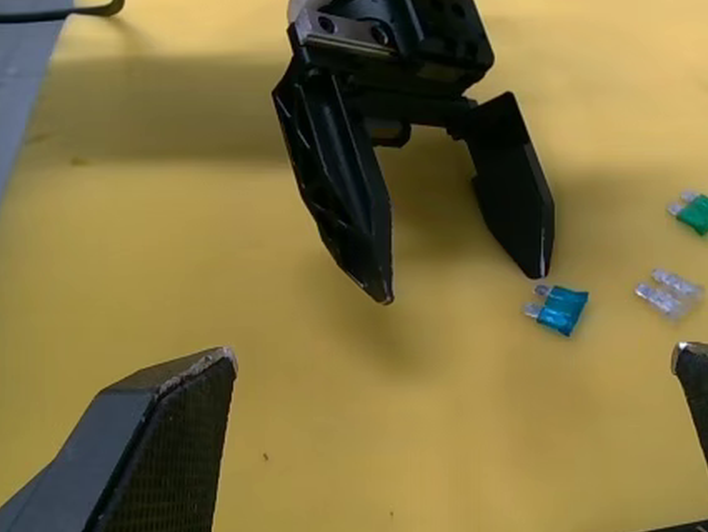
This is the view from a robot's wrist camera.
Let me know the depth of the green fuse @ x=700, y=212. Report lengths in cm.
24.5 centimeters
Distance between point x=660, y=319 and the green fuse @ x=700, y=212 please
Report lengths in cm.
5.3 centimeters
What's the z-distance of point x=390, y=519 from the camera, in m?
0.178 meters
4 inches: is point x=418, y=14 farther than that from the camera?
yep
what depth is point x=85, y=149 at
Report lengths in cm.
29.3 centimeters
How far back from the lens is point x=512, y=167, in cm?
24.2 centimeters
